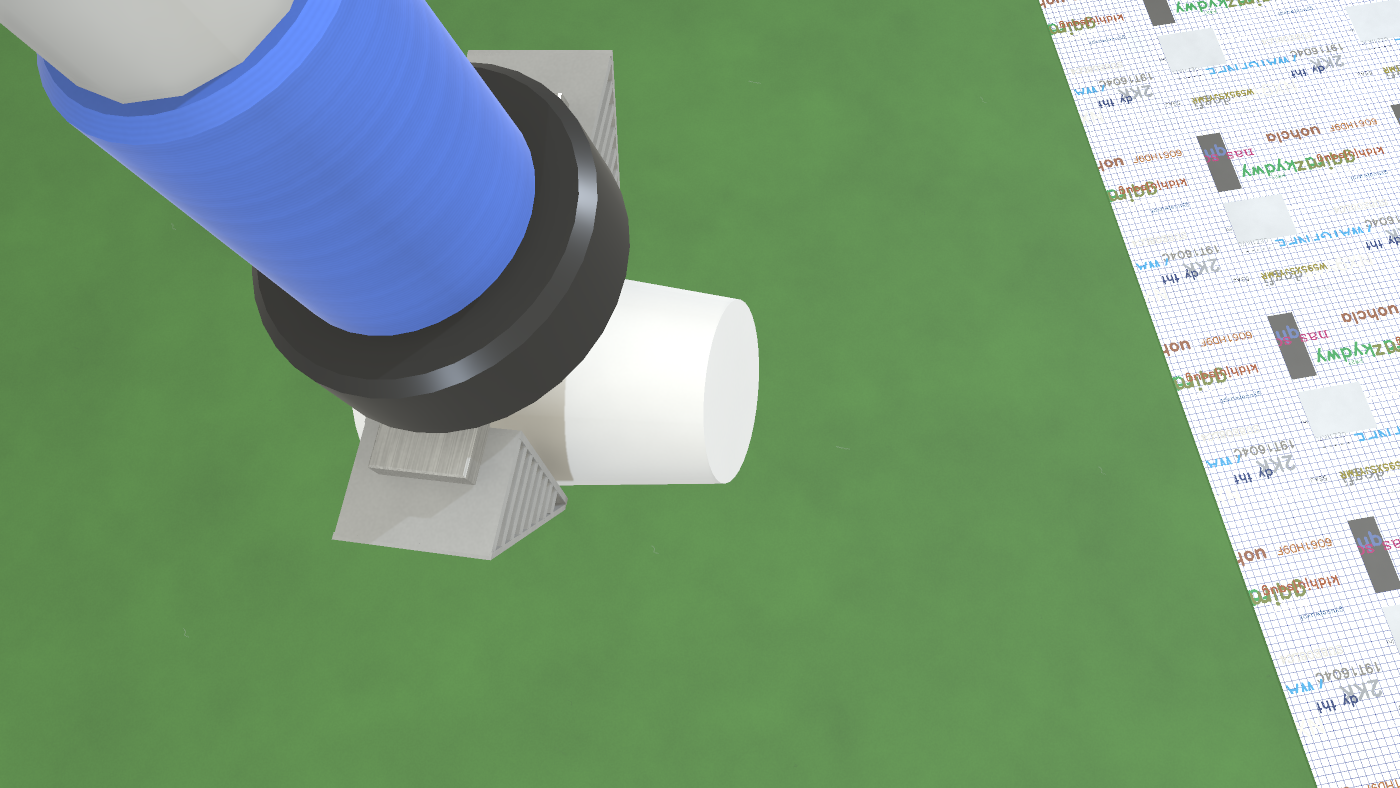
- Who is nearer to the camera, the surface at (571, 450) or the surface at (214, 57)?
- the surface at (214, 57)
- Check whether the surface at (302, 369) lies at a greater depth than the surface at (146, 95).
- yes
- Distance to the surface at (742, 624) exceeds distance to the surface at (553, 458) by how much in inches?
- around 10.5 inches
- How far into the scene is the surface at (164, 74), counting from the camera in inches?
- around 7.6 inches
